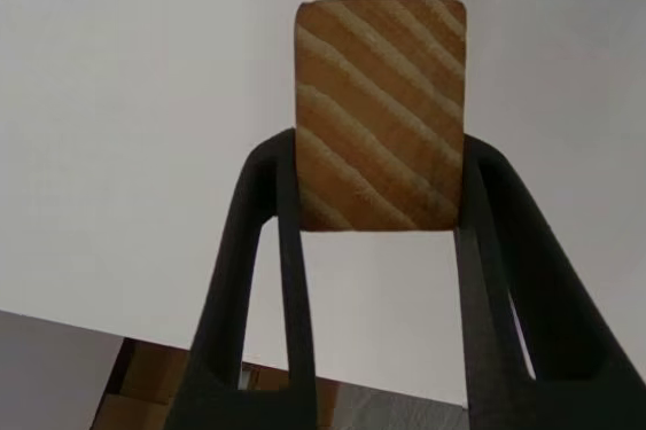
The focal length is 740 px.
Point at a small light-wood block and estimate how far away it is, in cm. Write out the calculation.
Position in the image: (379, 111)
Endpoints: (295, 113), (464, 113)
Size in the image = 464 - 295 = 169 px
True size ≈ 2.5 cm
Depth = focal length · true size / size in the image = 740 · 2.5 / 169 = 10.9 cm
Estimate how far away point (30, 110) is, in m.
0.26
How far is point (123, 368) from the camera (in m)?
1.03
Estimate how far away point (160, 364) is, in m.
1.04
